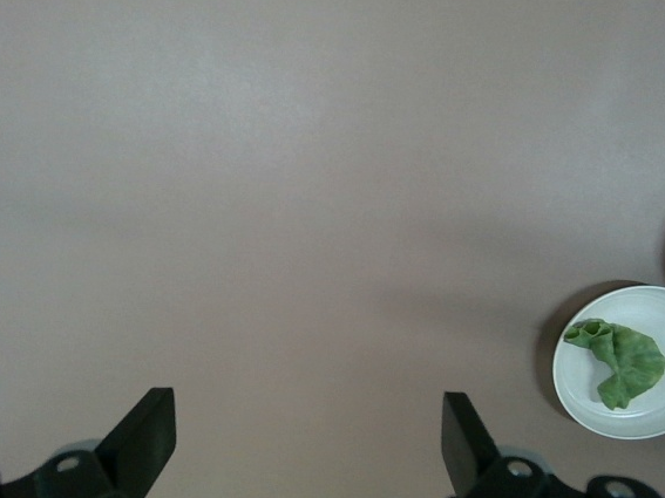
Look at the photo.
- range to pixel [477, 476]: 11.3 cm
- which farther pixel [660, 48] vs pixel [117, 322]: pixel [117, 322]
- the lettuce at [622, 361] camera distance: 54.8 cm
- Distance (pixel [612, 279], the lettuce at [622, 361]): 10.1 cm
